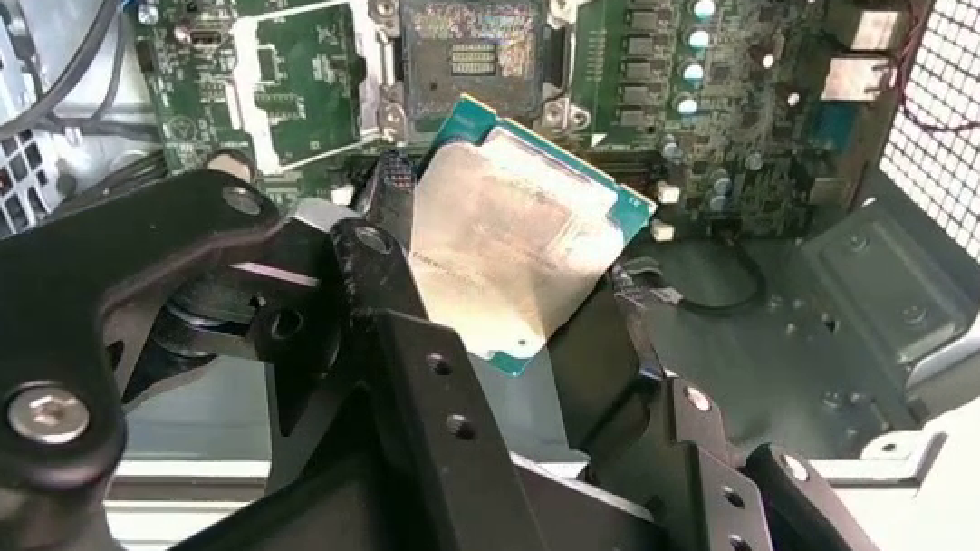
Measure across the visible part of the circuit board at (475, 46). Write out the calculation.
True span ≈ 30.0 cm
Endpoints: (136, 46), (892, 46)
Span in the image = 892 - 136 = 756 px
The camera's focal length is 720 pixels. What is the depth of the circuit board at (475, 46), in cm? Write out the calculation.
Depth = focal length * true span / span in the image = 720 * 30.0 / 756 = 28.6 cm
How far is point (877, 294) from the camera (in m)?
0.257
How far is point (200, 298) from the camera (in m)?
0.100
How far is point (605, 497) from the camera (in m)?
0.091
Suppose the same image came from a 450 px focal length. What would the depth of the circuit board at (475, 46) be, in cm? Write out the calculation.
Depth = focal length * true span / span in the image = 450 * 30.0 / 756 = 17.9 cm
